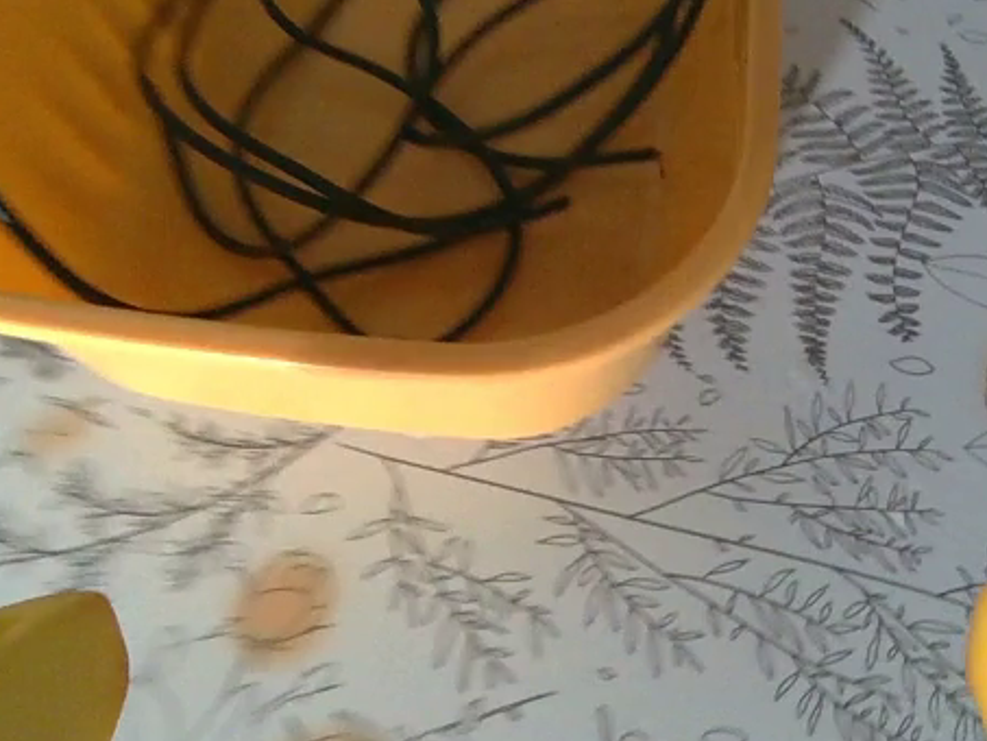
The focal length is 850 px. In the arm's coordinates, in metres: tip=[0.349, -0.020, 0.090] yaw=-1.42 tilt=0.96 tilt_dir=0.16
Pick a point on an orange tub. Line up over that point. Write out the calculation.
Orange tub: at (378, 365)
Where the gripper would land: (553, 703)
Error right in the picture ≈ -0.024 m
Error up in the picture ≈ 0.038 m
Picture right, in the arm's axes = (cos(yaw), sin(yaw)) = (cos(-1.42), sin(-1.42)) = (0.150, -0.989)
Picture up, in the arm's axes = (-sin(yaw), cos(yaw)) = (0.989, 0.150)
Move = error right · picture right + error up · picture up = -0.024 · (0.150, -0.989) + 0.038 · (0.989, 0.150) = (0.034, 0.029) m
Target = tip + move = (0.349, -0.020) + (0.034, 0.029) = (0.383, 0.009) m
Distance to move = √(0.034² + 0.029²) = 0.045 m
Already lined up (within 0.02 m)? 0.045 ≥ 0.02, so no
